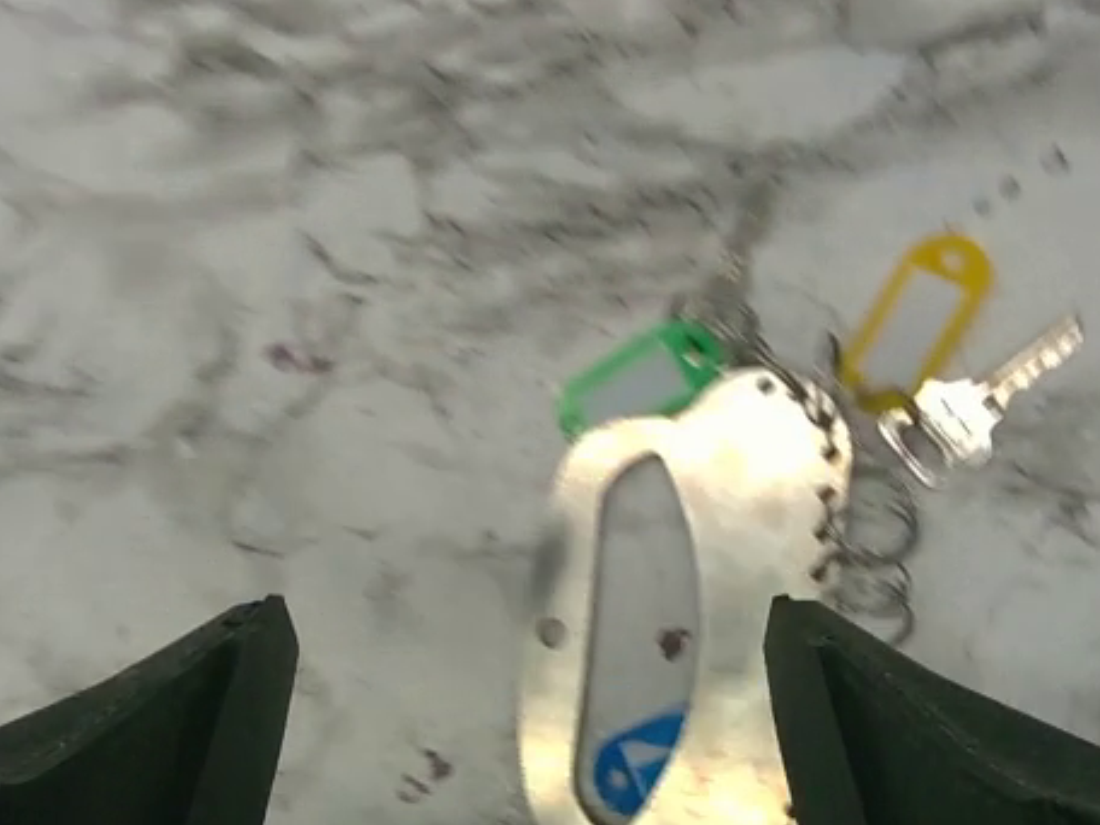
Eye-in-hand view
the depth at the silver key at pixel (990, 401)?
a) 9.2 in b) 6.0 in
a) 9.2 in
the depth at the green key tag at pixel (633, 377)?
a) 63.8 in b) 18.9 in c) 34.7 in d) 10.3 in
d) 10.3 in
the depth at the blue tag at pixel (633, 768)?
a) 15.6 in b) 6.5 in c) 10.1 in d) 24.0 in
c) 10.1 in
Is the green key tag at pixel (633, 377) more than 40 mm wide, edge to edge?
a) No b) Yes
a) No
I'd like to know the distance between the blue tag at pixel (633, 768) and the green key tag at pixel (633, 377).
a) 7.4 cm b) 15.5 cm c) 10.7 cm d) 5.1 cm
c) 10.7 cm
